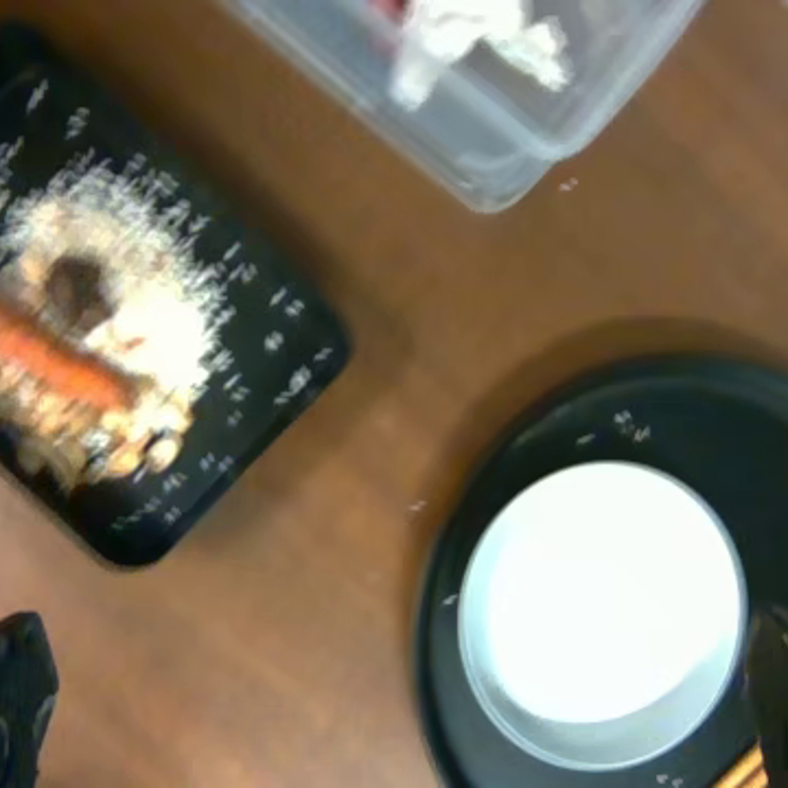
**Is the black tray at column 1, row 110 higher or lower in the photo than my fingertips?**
higher

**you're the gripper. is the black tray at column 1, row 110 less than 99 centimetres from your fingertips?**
yep

